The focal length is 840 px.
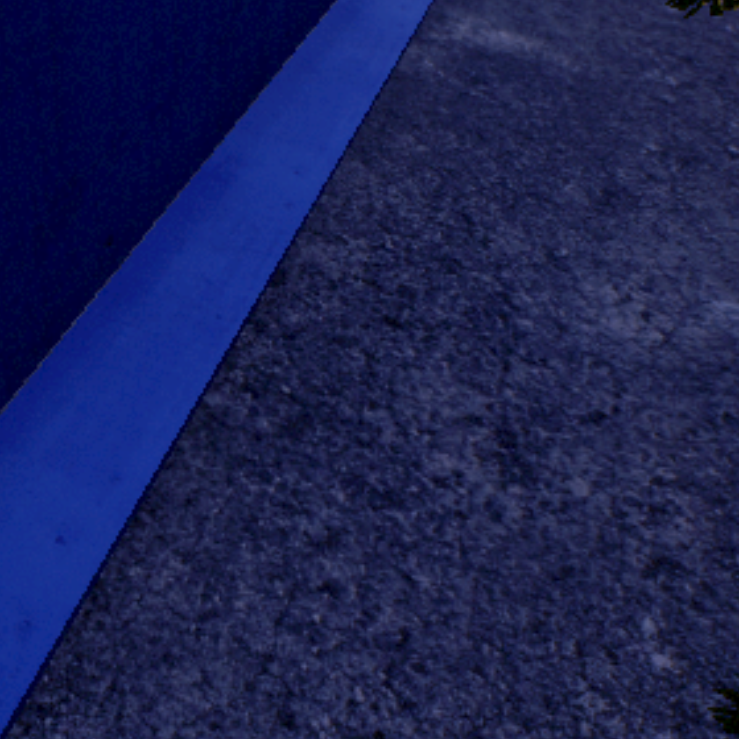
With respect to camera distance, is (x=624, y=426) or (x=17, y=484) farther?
(x=624, y=426)

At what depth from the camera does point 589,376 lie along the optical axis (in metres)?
3.04

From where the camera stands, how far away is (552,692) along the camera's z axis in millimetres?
2168

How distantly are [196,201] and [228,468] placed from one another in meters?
1.31

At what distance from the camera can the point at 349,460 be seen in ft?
8.37

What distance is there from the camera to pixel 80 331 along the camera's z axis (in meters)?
2.64

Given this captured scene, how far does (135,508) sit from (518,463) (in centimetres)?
116

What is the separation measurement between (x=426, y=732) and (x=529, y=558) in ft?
1.99

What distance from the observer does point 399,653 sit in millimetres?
2144

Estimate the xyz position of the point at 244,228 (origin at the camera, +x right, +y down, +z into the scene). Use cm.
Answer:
(-50, -54, 321)

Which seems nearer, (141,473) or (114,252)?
(141,473)

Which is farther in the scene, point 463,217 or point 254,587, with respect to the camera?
point 463,217

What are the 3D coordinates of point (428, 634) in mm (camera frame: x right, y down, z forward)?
(130, 666, 2198)

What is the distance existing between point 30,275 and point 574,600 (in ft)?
5.62

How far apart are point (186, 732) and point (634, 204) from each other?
117 inches

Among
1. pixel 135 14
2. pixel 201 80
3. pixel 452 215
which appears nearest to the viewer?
pixel 135 14

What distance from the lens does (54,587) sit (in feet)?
6.53

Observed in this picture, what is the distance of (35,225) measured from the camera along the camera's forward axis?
219cm

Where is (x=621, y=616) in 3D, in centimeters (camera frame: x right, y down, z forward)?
(63, 64, 237)

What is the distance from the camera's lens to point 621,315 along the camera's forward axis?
3.32m

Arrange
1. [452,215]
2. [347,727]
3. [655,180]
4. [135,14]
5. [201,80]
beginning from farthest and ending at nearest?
[655,180] > [452,215] > [201,80] > [135,14] > [347,727]

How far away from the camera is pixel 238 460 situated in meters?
2.46

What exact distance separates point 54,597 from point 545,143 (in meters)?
3.16
